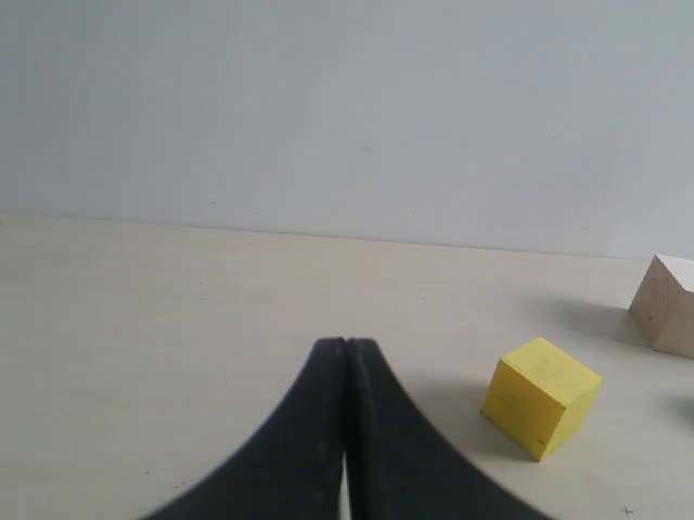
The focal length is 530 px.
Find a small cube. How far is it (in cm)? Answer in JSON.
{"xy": [662, 309], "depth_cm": 57.5}
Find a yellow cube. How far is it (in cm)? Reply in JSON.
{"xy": [540, 394], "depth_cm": 40.6}
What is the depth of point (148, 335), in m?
0.474
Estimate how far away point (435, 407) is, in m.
0.452
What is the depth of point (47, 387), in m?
0.407
